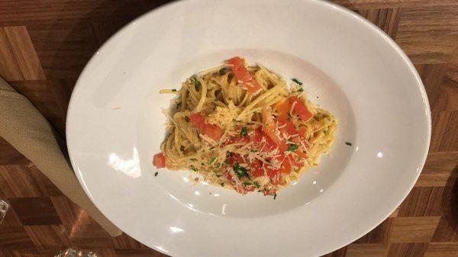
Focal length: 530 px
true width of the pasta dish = 6 inches
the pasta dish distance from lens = 19 inches
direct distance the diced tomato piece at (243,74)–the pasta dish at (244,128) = 2 inches
